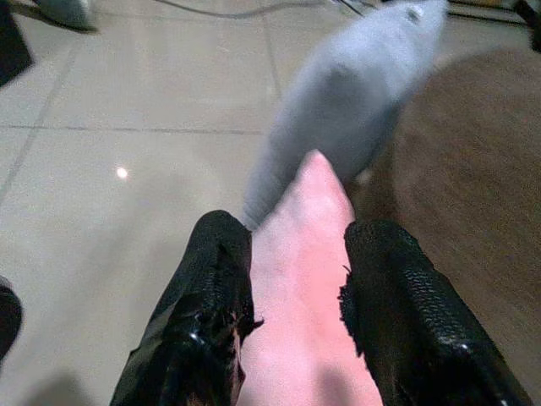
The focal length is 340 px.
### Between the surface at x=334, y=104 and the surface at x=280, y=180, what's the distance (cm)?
Around 16.5 centimeters.

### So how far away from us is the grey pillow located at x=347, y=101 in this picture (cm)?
Around 34.0 centimeters.

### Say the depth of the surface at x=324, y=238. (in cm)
Around 21.3 centimeters.

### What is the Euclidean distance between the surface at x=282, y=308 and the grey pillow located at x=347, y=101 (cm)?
Around 22.8 centimeters.

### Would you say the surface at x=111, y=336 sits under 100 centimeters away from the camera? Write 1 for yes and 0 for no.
1

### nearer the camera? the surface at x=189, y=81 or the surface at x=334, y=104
The surface at x=334, y=104.

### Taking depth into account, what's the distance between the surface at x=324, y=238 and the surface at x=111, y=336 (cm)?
Around 44.1 centimeters.

